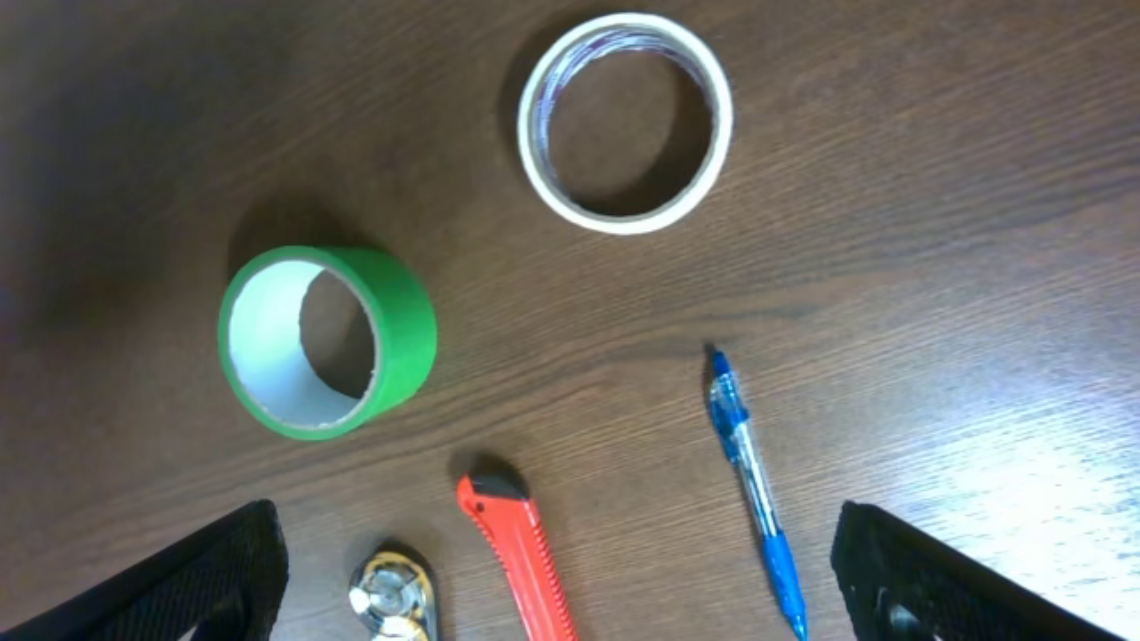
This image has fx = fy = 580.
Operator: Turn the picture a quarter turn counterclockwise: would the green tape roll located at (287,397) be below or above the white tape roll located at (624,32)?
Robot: Below
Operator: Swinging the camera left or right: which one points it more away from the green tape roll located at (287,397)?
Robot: Right
